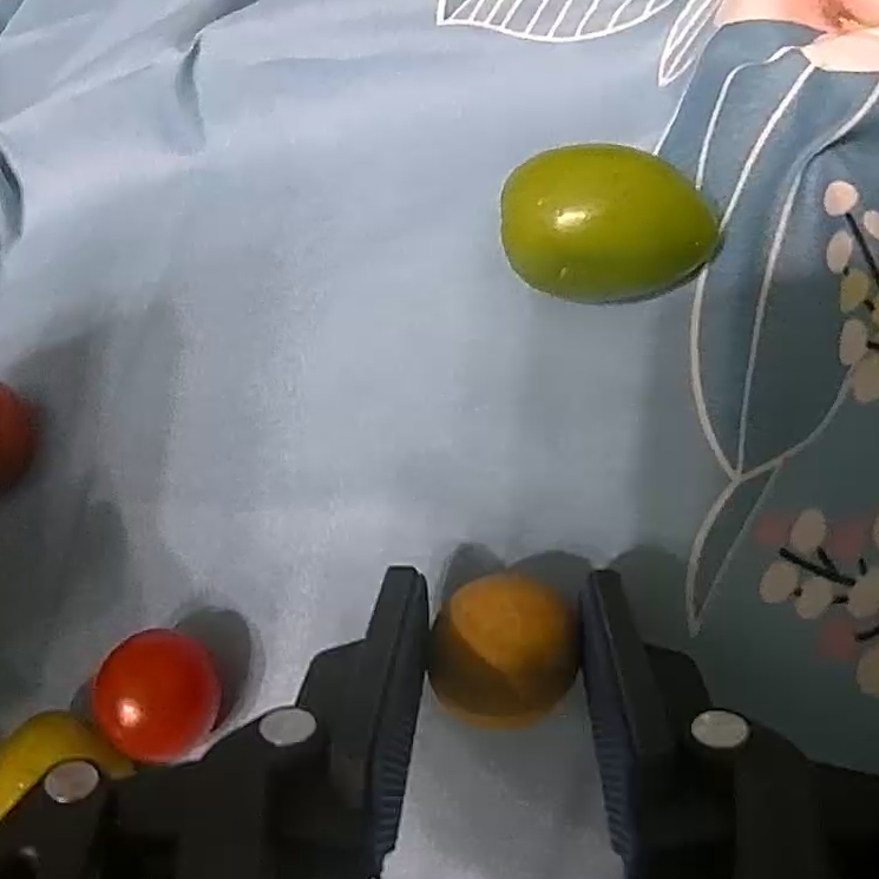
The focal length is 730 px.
Query: A guess about which side of the yellow fruit at (504, 662) the red tomato at (156, 683) is on turned out correct. Which side was guessed, right or left?
Result: left
Query: Turn the image a quarter turn anticlockwise: which of the green fruit at (596, 221) or the red tomato at (156, 683) is then nearer the right-hand edge?
Result: the red tomato
Query: The gripper is over the red tomato at (156, 683) and must go to the green fruit at (596, 221). Which way across the image should it move, right or left?
Result: right
Query: If the robot must leave behind whichever item appears nearer the top of the photo, which of the green fruit at (596, 221) or the yellow fruit at (504, 662) does it take?
Result: the yellow fruit
Query: Say someone nudges the green fruit at (596, 221) straight away from the middle of the picture. Would it slide left or right?
Result: right
